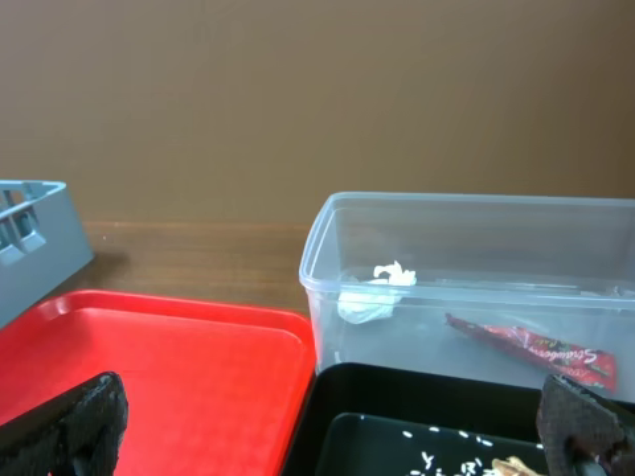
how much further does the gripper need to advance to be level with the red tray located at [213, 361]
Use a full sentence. Along the tool axis, the red tray located at [213, 361] sits beyond the tool tip by 22.1 centimetres.
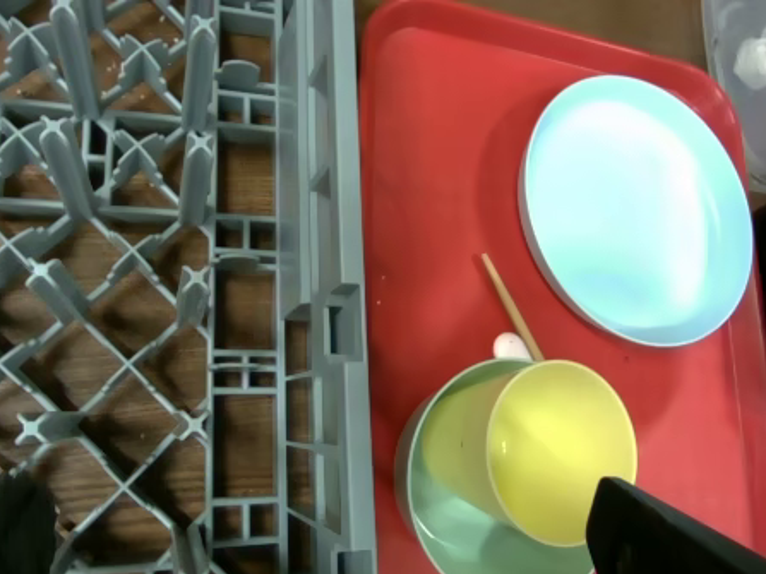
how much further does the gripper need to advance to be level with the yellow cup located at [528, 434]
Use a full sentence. Along the tool axis, the yellow cup located at [528, 434] sits beyond the tool tip by 12.9 centimetres.
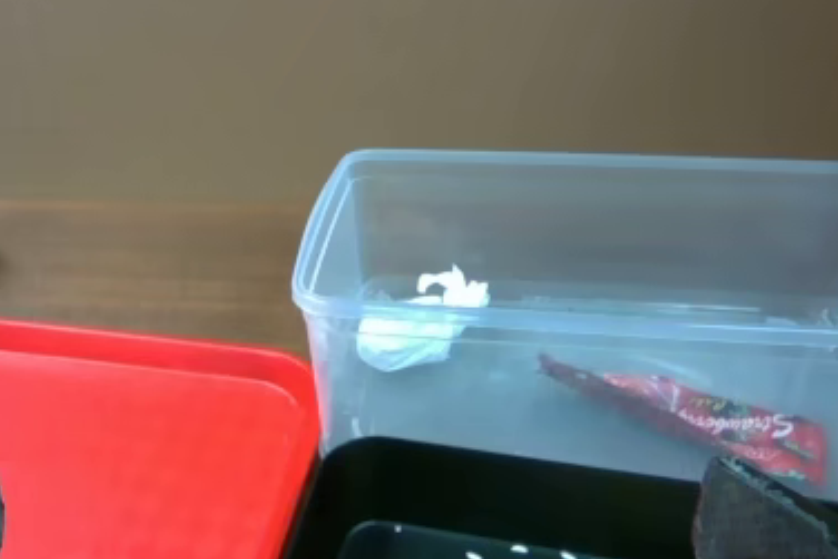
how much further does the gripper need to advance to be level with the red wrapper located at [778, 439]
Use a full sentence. Along the tool axis, the red wrapper located at [778, 439] sits beyond the tool tip by 16.7 centimetres.
